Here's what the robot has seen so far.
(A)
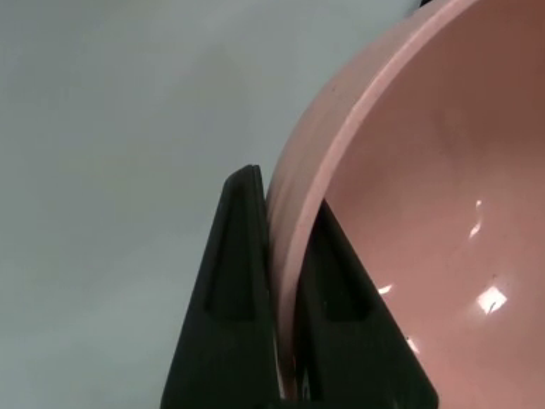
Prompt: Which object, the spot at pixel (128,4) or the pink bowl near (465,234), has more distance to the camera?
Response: pink bowl near (465,234)

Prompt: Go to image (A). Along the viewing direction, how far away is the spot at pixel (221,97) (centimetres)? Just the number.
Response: 20.1

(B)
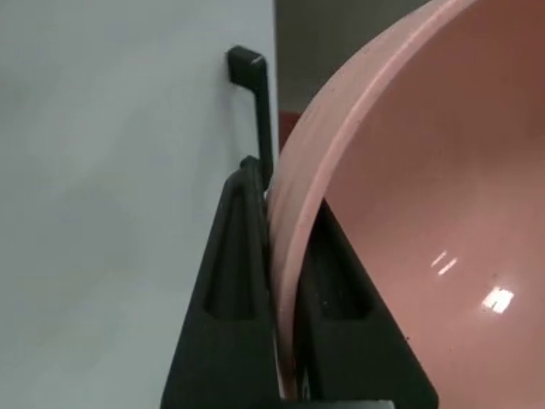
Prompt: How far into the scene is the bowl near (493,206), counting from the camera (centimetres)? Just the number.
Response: 17.6

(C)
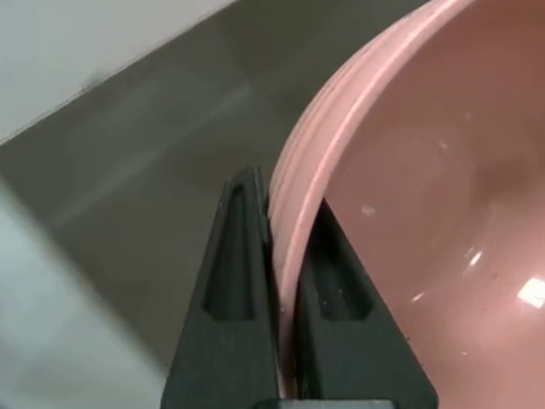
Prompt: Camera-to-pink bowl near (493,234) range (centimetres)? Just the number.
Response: 17.2

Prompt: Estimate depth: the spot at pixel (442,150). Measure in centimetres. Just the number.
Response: 15.6

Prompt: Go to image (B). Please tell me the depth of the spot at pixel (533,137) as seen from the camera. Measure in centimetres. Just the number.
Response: 16.7

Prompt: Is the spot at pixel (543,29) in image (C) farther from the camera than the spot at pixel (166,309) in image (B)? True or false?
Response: False.

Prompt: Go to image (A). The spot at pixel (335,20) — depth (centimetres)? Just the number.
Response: 20.7

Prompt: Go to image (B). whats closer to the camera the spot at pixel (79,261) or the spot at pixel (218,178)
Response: spot at pixel (79,261)

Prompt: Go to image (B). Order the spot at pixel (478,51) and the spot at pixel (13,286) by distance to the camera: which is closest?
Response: spot at pixel (478,51)

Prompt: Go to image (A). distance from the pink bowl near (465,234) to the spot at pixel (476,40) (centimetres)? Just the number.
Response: 7.2

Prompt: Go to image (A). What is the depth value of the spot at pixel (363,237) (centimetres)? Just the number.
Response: 15.9

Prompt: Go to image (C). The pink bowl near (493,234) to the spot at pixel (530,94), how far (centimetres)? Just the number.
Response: 5.0

